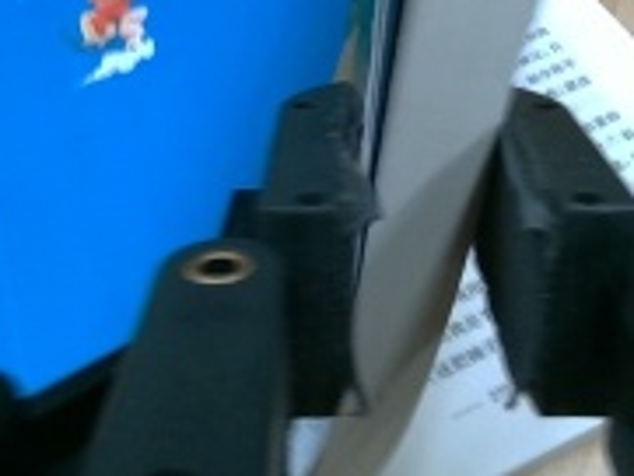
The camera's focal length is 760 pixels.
the spot at pixel (439,295) observed depth: 9.8 centimeters.
the spot at pixel (173,229) z-depth: 16.2 centimeters.
the spot at pixel (292,246) distance to camera: 8.0 centimeters.
lens-to-spot at pixel (569,341) distance: 8.1 centimeters.
depth at the spot at pixel (604,239): 7.6 centimeters.
